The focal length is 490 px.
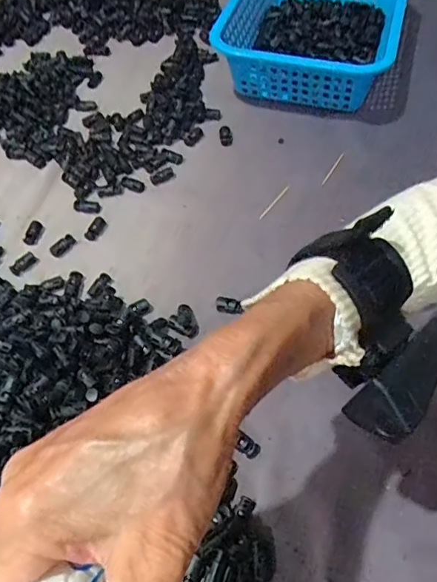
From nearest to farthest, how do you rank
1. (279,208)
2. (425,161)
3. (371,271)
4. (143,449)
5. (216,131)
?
(143,449) → (371,271) → (279,208) → (216,131) → (425,161)

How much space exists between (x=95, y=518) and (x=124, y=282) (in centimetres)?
36.7

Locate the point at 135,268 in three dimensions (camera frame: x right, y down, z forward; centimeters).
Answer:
(-8.5, -2.2, 51.3)

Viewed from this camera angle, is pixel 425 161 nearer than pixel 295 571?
No

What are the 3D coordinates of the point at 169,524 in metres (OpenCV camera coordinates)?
(-0.015, 0.072, 0.149)

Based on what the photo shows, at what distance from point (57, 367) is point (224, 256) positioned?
0.20 m

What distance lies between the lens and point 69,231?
541 millimetres

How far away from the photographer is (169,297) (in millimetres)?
488

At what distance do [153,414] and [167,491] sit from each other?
0.03m

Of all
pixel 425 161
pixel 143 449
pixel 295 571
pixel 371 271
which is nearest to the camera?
pixel 143 449

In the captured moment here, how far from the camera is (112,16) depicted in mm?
768

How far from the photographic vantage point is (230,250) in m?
0.52

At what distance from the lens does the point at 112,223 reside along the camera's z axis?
55.2 cm

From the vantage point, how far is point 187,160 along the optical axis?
60.1cm

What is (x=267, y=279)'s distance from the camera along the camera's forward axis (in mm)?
491

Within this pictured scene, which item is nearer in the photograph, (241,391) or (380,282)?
(241,391)

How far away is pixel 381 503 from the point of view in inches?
14.40

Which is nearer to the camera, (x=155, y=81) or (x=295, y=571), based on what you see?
(x=295, y=571)

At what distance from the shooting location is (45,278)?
20.17 inches

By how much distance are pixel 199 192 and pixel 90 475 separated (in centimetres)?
45.2

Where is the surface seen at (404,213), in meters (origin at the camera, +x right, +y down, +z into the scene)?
(0.096, -0.040, 0.250)

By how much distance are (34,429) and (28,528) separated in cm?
24.2

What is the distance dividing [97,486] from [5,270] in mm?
413
